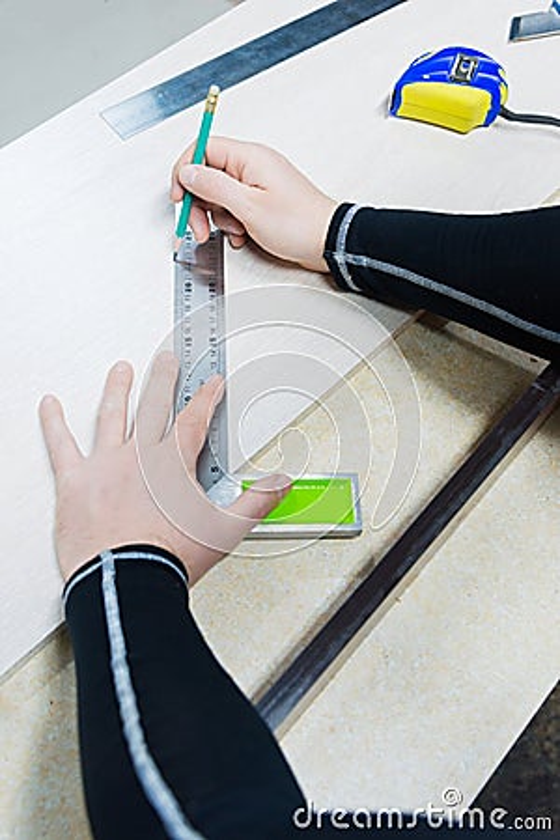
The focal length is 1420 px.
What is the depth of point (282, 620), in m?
1.007
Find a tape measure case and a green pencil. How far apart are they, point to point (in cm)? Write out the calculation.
Tape measure case: pixel (452, 90), depth ≈ 123.1 cm
Green pencil: pixel (198, 157), depth ≈ 115.0 cm
Gap in the image plane ≈ 22.8 cm
Depth gap = 123.1 - 115.0 = 8.1 cm
Straight-line distance = √(gap in the image plane² + depth gap²) = √(22.8² + 8.1²) = 24.2 cm
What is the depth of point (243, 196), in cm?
113.8
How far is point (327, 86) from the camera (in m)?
1.278
